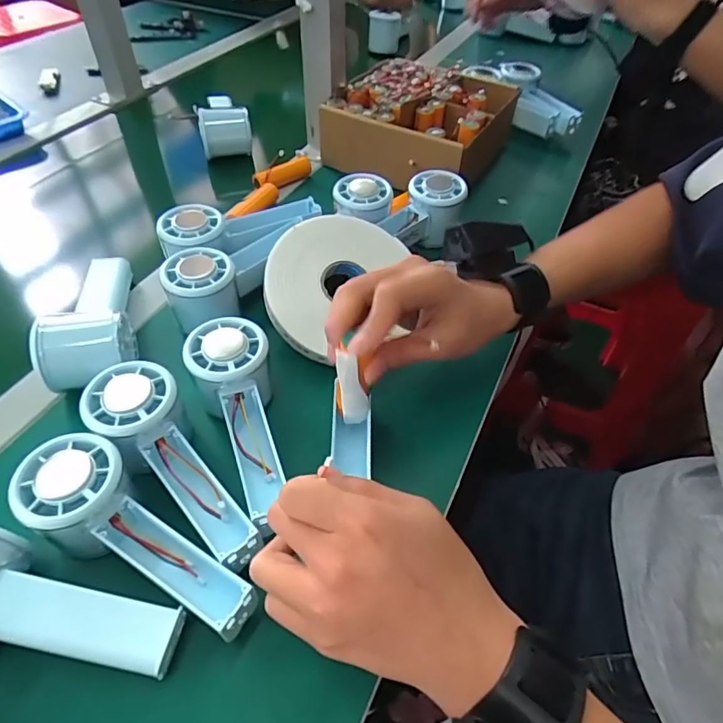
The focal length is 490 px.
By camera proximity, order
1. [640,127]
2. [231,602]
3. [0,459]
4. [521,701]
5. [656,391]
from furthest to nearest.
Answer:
[656,391]
[640,127]
[0,459]
[231,602]
[521,701]

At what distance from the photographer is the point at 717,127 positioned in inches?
27.28

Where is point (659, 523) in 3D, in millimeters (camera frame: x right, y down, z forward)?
(230, 125, 379)

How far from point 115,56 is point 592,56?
0.896m

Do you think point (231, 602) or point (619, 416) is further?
point (619, 416)

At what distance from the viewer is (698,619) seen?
0.319 metres

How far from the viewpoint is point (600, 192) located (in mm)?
767

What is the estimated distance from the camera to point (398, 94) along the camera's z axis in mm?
587

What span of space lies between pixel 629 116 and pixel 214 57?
0.738 m

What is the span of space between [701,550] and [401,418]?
0.742 ft

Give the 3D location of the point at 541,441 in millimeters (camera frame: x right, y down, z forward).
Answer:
(452, 200, 1228)

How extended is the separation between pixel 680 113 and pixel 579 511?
2.059 ft

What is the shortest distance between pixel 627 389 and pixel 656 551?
756 mm

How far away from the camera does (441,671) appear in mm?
219

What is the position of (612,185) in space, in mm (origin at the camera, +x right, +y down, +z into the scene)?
(391, -275, 765)

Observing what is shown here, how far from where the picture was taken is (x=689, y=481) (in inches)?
15.13

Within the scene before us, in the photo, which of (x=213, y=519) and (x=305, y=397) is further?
(x=305, y=397)

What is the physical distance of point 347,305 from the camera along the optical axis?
1.008ft

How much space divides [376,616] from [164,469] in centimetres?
17.3

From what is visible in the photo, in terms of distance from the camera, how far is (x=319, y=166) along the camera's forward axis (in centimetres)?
63.0

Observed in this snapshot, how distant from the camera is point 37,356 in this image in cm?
35.0

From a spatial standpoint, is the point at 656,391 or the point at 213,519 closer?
the point at 213,519

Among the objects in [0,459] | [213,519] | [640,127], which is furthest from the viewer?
[640,127]
